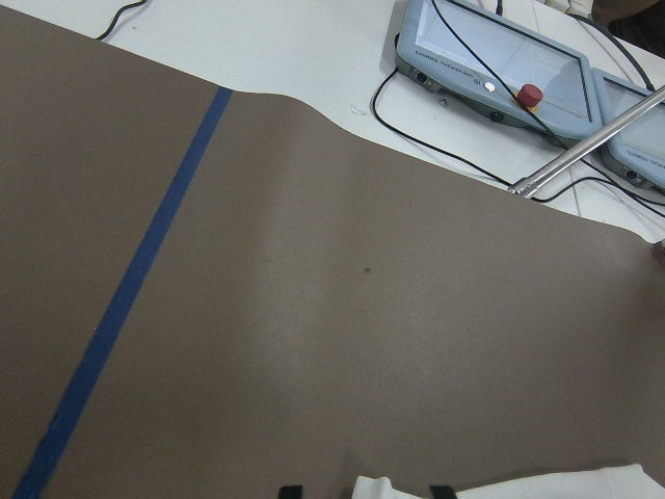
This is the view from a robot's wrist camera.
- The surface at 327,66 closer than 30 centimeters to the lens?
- No
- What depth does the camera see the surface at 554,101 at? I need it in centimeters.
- 64.5 centimeters
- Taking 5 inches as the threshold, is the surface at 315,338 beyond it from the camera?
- Yes
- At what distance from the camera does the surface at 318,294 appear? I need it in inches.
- 10.7 inches
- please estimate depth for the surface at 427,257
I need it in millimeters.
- 314 millimeters
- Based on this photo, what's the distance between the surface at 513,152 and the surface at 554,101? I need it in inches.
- 4.4 inches
